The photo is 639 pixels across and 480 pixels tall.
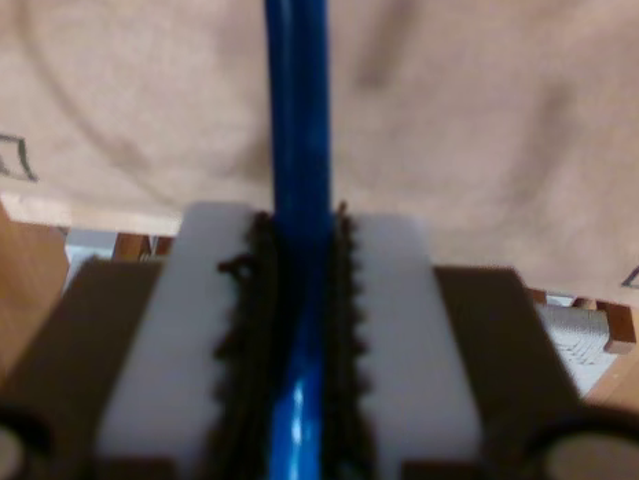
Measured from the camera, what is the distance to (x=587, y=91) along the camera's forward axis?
321 mm

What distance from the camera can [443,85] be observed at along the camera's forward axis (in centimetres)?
32.2

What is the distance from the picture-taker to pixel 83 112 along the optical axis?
1.087 feet

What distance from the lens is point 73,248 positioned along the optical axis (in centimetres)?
185.5

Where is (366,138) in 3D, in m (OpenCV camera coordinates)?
(0.019, -0.042, 0.342)

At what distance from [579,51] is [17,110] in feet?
0.714

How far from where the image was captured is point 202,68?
31.1 cm

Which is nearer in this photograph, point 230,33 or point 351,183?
point 230,33

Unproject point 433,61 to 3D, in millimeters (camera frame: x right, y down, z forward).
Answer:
(43, -67, 315)

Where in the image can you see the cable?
(293, 109)

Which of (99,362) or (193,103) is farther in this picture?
(193,103)

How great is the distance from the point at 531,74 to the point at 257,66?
0.339 feet

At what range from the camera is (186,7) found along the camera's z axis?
0.970 feet

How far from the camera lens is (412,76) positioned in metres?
0.319

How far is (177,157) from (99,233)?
157.4cm

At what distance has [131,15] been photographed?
299mm
